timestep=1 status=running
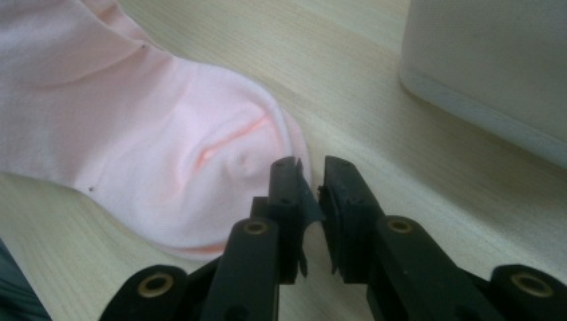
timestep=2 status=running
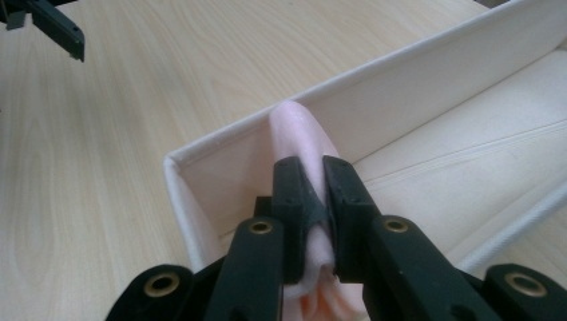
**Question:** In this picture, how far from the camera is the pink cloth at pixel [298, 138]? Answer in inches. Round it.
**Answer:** 4

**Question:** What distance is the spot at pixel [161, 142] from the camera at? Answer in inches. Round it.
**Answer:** 10

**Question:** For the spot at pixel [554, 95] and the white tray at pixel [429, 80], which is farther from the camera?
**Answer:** spot at pixel [554, 95]

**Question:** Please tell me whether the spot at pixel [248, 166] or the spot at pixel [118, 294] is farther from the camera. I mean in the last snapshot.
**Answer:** spot at pixel [118, 294]

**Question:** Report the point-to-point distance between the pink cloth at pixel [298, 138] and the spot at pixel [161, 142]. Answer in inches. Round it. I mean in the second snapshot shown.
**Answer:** 8

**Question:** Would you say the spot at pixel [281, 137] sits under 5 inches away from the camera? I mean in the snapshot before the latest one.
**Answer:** yes

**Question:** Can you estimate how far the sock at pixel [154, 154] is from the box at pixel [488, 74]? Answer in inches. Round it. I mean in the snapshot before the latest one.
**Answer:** 5

